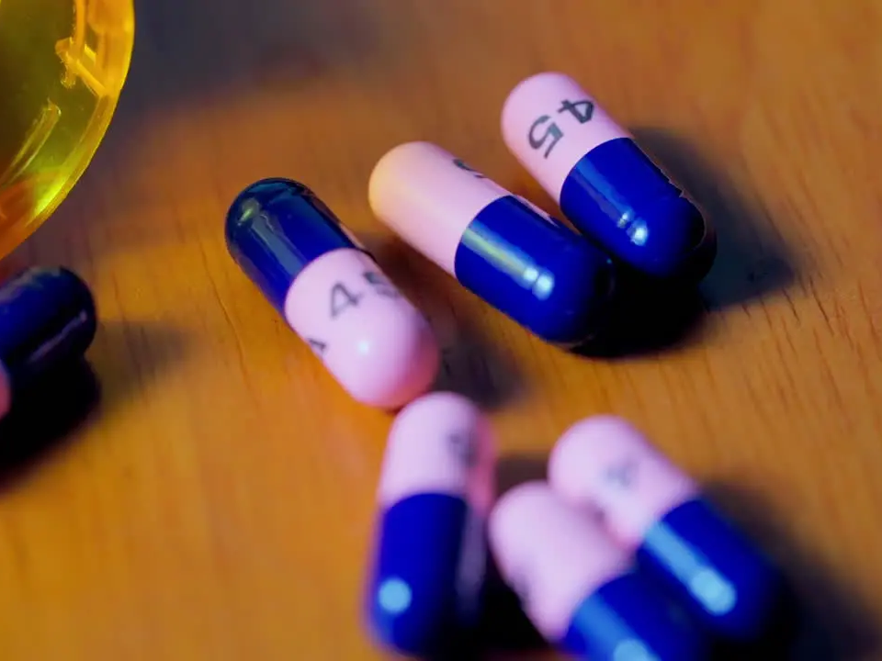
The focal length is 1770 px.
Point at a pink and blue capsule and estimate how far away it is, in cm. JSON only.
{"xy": [433, 527], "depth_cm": 9.5}
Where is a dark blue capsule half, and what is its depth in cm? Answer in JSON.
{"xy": [535, 272], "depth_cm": 10.5}
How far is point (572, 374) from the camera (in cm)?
10.9
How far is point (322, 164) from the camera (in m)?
0.121
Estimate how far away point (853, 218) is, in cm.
11.6
